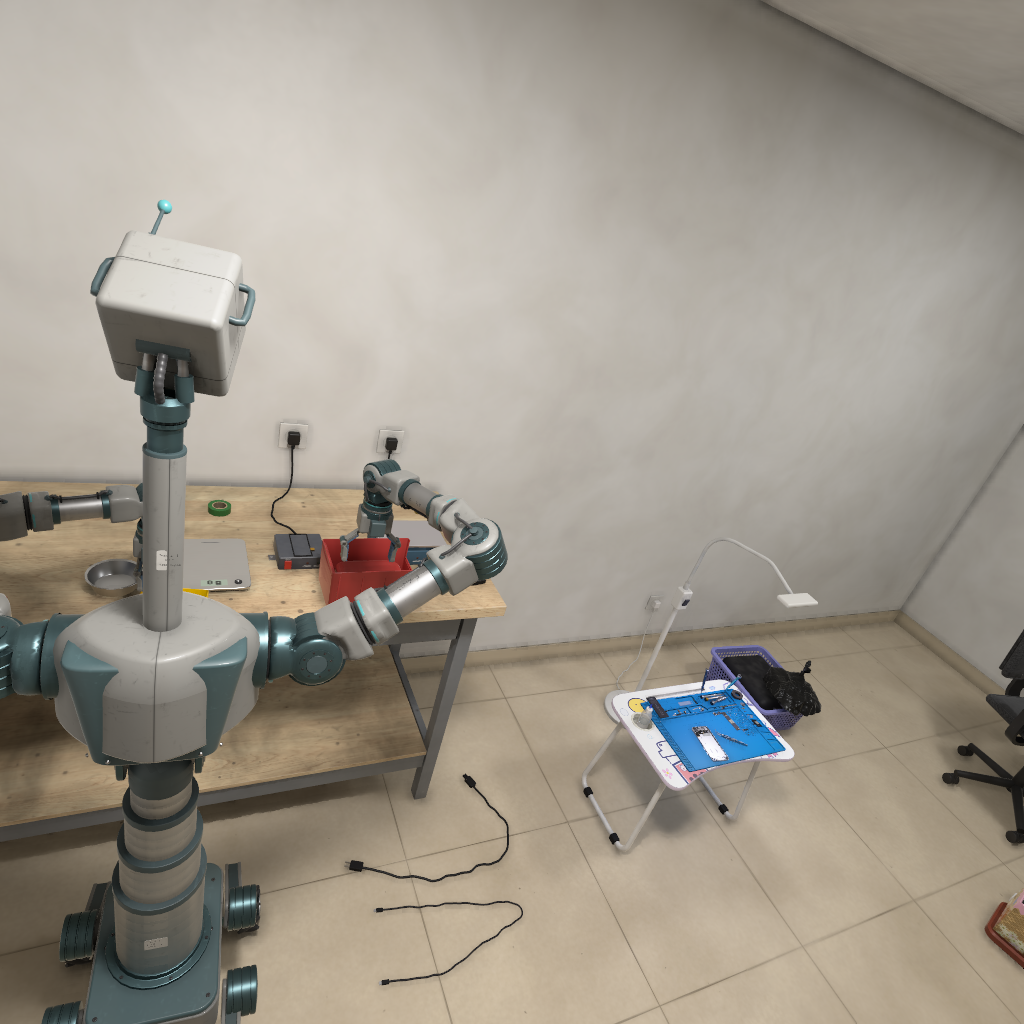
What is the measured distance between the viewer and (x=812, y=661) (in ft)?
12.073

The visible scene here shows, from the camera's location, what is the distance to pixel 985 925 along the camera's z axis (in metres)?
2.435

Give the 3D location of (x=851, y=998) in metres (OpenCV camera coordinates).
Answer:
(1.068, 1.531, 2.077)

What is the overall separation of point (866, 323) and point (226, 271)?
8.995 ft

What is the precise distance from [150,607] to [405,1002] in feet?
4.731

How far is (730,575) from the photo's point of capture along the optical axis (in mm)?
3365

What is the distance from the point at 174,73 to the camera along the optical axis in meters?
1.489

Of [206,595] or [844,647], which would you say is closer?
[206,595]

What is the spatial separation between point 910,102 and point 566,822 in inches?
110.24

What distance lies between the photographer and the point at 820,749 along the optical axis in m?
3.059

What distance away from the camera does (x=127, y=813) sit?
1142mm

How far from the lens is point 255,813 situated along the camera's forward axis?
6.911ft

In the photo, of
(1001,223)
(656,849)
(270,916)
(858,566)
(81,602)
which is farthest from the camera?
(858,566)

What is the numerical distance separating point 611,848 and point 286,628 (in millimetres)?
1732

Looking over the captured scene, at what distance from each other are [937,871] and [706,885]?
3.480 ft

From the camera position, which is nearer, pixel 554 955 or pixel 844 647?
pixel 554 955

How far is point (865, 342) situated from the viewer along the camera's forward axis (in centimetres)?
284.1

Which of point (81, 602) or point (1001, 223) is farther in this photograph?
point (1001, 223)

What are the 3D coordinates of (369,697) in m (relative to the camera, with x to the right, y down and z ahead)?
(-0.500, 0.651, 2.317)

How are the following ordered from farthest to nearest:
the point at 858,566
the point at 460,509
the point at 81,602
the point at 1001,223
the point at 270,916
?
the point at 858,566
the point at 1001,223
the point at 270,916
the point at 81,602
the point at 460,509

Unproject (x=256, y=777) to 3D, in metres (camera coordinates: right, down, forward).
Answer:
(-0.752, 0.782, 1.943)

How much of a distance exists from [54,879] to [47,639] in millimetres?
1309

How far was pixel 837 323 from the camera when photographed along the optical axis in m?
2.715
